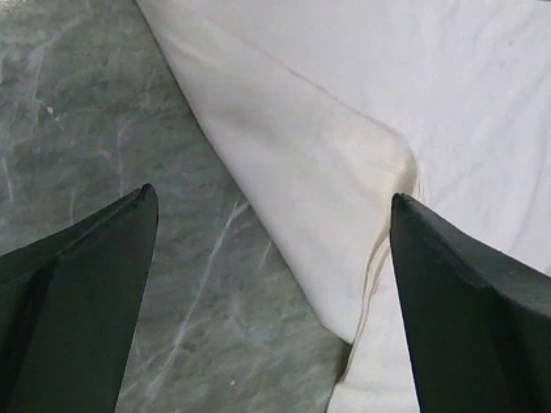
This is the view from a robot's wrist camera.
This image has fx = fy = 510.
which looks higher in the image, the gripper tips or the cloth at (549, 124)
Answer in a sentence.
The cloth at (549, 124) is higher in the image.

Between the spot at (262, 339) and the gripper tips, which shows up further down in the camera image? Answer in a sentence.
In the camera image, the spot at (262, 339) appears further down.

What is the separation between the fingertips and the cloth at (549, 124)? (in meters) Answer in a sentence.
The straight-line distance between the gripper tips and the cloth at (549, 124) is 0.316 m.

